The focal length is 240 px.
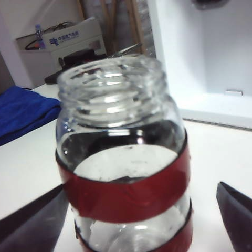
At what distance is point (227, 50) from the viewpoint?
0.947 ft

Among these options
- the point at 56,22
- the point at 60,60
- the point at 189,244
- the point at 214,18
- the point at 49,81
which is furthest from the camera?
the point at 56,22

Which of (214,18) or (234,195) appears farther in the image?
(214,18)

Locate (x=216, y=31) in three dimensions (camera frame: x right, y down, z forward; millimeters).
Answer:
(109, -114, 284)

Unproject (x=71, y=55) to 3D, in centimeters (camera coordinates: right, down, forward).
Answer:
(-14.5, -18.9, 64.9)

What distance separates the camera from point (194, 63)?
0.314 m

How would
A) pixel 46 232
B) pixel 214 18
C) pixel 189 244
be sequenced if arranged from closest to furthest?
1. pixel 46 232
2. pixel 189 244
3. pixel 214 18

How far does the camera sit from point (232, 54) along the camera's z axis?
28.7cm

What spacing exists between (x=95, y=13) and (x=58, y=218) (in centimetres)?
254.8

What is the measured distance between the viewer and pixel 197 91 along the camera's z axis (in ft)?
1.094

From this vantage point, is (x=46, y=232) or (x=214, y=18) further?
(x=214, y=18)

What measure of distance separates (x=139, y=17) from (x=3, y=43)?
1218 mm

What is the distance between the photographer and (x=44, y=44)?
1.758m

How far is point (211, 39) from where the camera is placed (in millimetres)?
293

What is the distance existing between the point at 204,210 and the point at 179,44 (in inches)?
7.81

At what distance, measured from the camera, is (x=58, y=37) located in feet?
5.999

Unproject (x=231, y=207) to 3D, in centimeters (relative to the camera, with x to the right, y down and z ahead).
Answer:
(4.5, 3.4, 10.0)

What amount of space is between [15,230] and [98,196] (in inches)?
1.45

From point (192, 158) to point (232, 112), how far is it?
0.266 ft

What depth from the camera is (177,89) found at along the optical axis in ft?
1.053

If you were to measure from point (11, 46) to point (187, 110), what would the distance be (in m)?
2.077

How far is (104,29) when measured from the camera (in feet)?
7.860

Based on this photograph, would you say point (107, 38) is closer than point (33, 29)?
No
